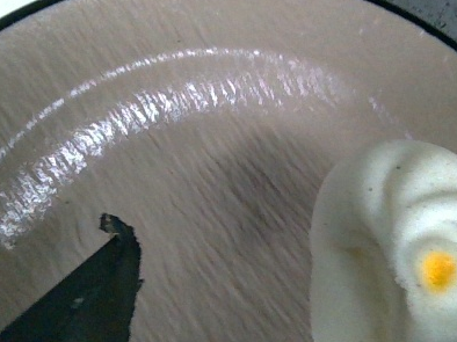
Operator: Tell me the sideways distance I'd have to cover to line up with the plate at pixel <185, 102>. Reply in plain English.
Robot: The side-to-side move that centers the gripper on the plate at pixel <185, 102> is 1.3 inches left.
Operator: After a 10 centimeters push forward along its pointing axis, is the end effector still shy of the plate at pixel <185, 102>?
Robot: nope
